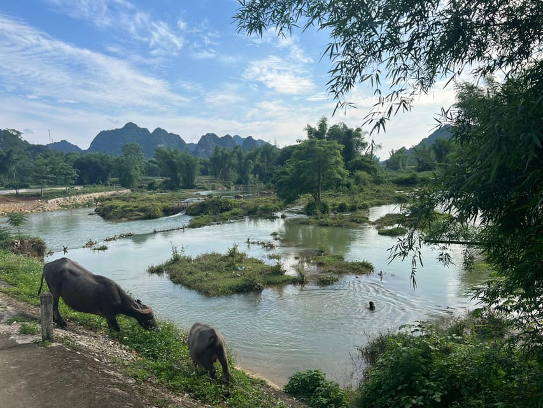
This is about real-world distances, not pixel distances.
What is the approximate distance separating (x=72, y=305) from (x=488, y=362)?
7991 millimetres

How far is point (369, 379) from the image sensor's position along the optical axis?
6.99 metres

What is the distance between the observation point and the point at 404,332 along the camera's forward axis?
33.6ft

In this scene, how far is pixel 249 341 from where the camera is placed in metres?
10.4

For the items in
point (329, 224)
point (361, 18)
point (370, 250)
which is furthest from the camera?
point (329, 224)

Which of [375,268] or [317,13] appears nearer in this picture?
[317,13]

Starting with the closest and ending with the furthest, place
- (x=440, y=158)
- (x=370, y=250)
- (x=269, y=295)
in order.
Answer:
(x=269, y=295)
(x=370, y=250)
(x=440, y=158)

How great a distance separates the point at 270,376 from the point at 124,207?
3792 cm

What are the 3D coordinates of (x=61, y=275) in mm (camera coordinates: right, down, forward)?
(-4635, 1580, 7656)

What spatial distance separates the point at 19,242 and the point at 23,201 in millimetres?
36697

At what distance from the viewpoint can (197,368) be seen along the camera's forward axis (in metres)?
6.44

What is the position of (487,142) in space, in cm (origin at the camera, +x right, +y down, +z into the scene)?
(185, -53, 297)

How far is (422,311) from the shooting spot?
1221 cm

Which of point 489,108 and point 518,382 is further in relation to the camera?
point 518,382

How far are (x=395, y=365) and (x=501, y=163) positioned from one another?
4.25 meters

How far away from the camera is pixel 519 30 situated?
3867mm

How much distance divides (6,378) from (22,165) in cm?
8180

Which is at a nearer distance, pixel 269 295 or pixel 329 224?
pixel 269 295

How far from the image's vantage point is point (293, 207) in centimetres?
4378

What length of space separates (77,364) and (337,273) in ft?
41.8

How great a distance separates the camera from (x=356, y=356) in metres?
9.31

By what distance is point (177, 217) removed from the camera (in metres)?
39.9

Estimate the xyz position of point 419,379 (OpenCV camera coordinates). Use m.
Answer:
(2.44, 2.88, 5.70)
